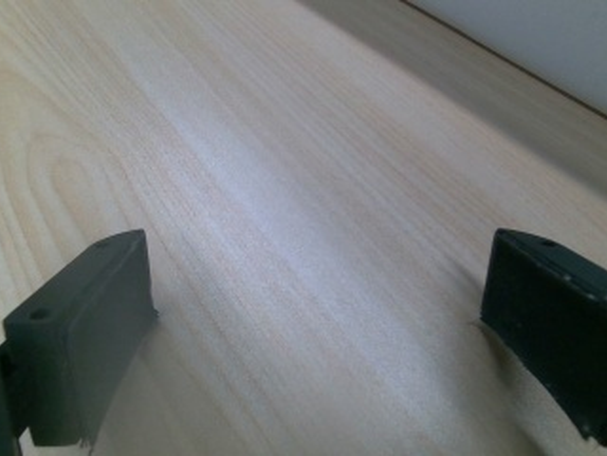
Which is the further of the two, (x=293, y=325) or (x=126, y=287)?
(x=293, y=325)

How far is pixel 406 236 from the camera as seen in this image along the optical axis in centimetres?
11.5

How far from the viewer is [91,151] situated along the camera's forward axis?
126 mm

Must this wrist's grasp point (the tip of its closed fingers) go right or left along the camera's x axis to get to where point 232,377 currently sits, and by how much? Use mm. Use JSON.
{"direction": "left", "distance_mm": 19}

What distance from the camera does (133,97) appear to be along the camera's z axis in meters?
0.137

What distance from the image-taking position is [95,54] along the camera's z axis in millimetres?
147

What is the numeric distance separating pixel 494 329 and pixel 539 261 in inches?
1.16

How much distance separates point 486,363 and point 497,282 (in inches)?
0.99

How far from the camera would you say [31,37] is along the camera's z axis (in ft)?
0.495

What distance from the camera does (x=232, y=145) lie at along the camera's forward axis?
128mm

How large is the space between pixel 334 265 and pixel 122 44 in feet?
0.382

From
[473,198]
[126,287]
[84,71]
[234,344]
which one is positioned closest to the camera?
[126,287]

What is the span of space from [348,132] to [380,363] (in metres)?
0.071

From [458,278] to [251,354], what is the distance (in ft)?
0.186

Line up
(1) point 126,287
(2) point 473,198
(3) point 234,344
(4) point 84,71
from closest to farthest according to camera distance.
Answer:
(1) point 126,287 → (3) point 234,344 → (2) point 473,198 → (4) point 84,71

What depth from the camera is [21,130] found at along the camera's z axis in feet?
0.422

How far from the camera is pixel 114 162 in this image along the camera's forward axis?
124mm

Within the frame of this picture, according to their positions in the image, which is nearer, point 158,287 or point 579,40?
point 158,287

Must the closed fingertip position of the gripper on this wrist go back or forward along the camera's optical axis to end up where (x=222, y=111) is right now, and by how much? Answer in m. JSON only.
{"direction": "forward", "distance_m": 0.022}

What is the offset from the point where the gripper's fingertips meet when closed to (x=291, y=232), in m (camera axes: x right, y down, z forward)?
(-0.006, -0.007, 0.002)

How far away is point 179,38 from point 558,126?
135 millimetres

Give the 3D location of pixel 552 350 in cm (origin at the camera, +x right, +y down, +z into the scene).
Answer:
(4.4, 2.2, 7.5)

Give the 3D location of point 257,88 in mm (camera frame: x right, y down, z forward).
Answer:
(-16, -48, 141)

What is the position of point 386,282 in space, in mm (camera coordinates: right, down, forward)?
(21, 14, 109)

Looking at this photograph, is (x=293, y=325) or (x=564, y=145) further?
(x=564, y=145)

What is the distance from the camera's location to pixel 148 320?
9.9 cm

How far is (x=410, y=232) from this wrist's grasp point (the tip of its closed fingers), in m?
0.028
